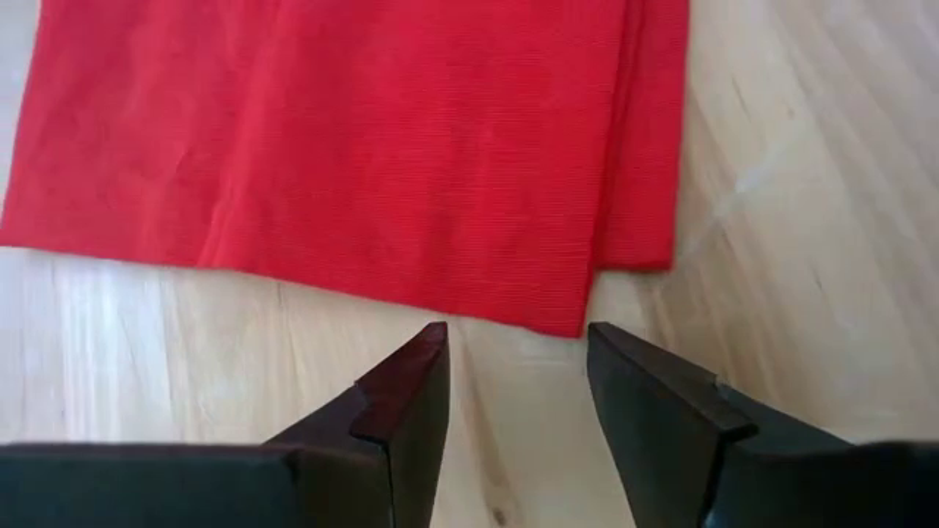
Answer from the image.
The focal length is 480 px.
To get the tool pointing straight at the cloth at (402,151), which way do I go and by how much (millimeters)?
left: 29; up: 41
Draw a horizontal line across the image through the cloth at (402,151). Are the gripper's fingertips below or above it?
below
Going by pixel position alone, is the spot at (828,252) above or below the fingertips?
above
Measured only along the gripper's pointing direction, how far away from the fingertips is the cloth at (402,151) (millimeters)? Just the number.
36
